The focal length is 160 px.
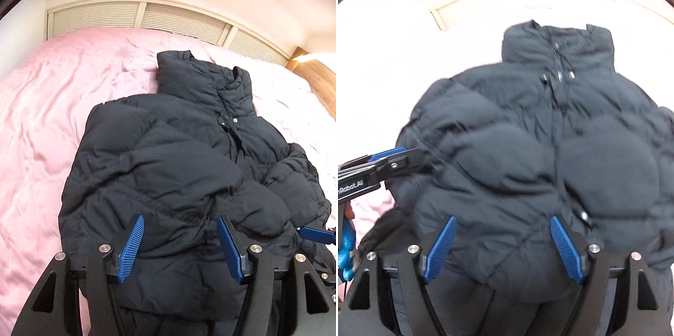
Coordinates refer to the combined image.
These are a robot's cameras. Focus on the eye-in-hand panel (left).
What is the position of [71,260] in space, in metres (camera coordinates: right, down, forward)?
(-0.053, 0.048, 0.063)

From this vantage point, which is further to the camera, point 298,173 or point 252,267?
point 298,173

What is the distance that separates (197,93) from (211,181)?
231 millimetres

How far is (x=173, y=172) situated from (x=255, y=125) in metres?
0.279

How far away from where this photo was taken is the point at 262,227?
0.135 m

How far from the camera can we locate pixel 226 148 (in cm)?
26.7

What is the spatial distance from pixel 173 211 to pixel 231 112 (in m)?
0.288

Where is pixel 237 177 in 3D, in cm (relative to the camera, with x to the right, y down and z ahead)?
(7.7, 1.0, 16.6)

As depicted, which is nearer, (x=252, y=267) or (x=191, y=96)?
(x=252, y=267)

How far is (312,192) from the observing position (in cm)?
20.6

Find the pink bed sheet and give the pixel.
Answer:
(21, 154)

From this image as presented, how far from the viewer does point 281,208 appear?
0.148 metres

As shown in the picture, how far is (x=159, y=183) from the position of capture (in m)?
0.151

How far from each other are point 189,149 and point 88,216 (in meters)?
0.131

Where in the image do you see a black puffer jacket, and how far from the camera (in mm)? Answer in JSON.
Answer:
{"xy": [176, 154], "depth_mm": 168}

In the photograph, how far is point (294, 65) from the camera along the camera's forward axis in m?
0.940

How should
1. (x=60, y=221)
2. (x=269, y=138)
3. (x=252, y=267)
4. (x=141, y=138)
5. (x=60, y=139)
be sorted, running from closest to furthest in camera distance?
1. (x=252, y=267)
2. (x=60, y=221)
3. (x=141, y=138)
4. (x=60, y=139)
5. (x=269, y=138)

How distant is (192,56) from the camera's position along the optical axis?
367 mm

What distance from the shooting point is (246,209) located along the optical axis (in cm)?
14.6
